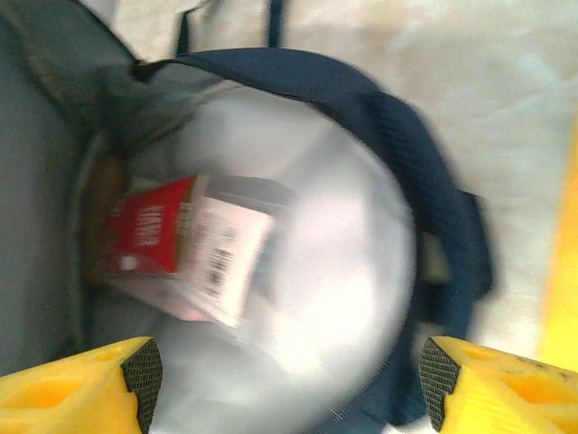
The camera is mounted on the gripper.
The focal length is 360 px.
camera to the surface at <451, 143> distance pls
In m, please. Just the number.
0.222
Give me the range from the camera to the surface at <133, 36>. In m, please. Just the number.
0.523
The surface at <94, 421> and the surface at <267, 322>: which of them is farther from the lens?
surface at <267, 322>
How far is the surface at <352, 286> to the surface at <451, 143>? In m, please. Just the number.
0.111
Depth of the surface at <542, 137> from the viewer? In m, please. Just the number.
0.192
